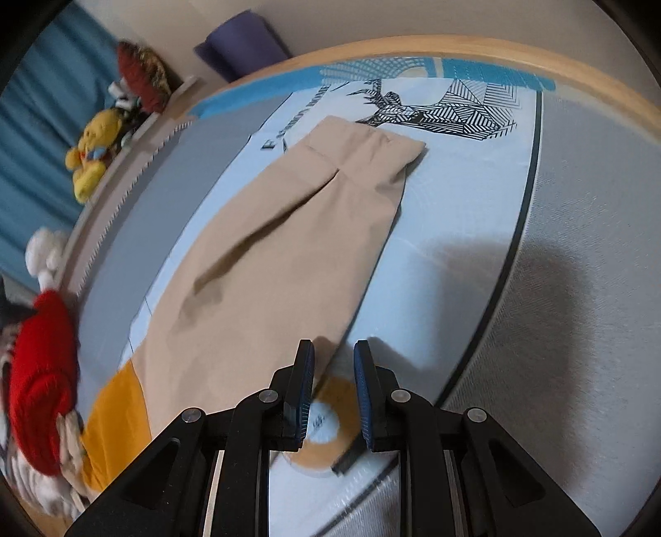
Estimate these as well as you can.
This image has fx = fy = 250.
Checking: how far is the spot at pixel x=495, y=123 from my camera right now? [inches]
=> 5.1 in.
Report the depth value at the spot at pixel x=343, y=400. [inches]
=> 4.3 in.
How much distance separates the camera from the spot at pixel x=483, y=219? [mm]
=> 111 mm.
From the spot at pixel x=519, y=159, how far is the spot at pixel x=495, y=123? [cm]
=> 4.3 cm.
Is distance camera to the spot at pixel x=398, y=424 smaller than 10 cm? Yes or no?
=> Yes.
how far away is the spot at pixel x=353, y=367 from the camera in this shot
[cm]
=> 10.9 cm.
